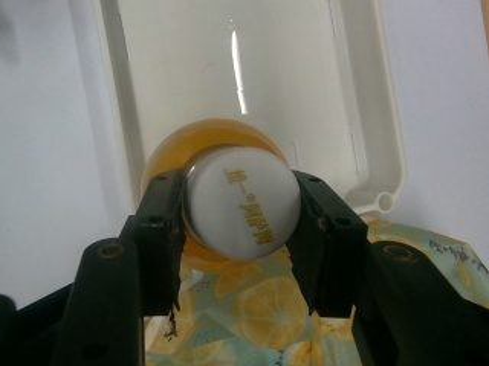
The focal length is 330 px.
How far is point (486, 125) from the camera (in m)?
0.309
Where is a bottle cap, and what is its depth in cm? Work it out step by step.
Position in the image: (243, 194)
Opposite edges: (186, 198), (299, 208)
Apparent size = √((299 − 186)² + (208 − 198)²) = 113 px
Physical size ≈ 3.2 cm
Distance from the camera = focal length × physical size / apparent size = 330 × 3.2 / 113 = 9.3 cm
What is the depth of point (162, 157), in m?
0.133
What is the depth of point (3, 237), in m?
0.228
